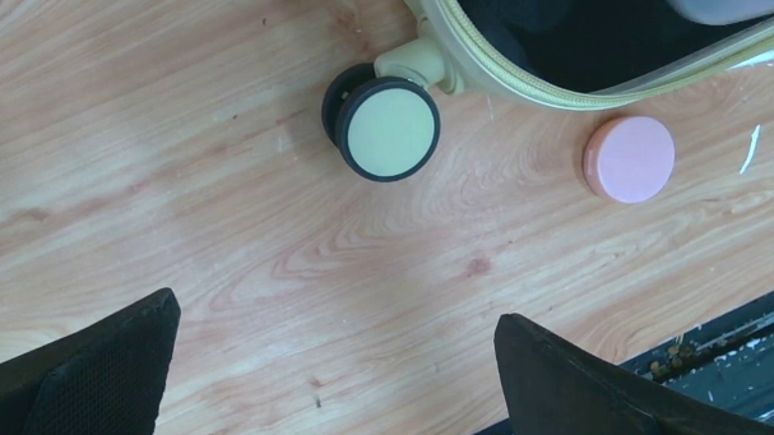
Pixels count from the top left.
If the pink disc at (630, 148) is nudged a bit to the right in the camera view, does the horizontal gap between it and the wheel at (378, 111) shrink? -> no
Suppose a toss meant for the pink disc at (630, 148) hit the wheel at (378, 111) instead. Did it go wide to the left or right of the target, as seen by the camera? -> left
